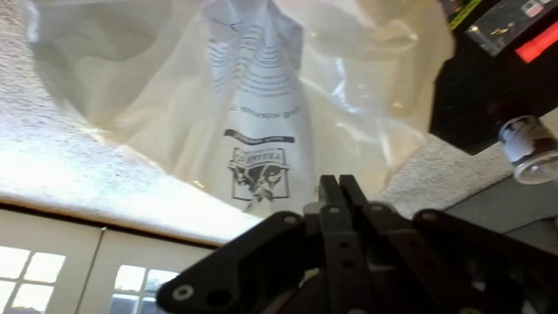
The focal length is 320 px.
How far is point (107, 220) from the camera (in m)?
1.97
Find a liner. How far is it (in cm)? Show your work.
Location: (361, 108)
Endpoints: (61, 108), (431, 108)
Span in pixels = 431 - 61 = 370 px
Physical span ≈ 21.3 cm
Depth = focal length × physical span / span in pixels = 320 × 21.3 / 370 = 18.4 cm
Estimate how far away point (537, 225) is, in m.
1.44
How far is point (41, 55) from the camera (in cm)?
15.4
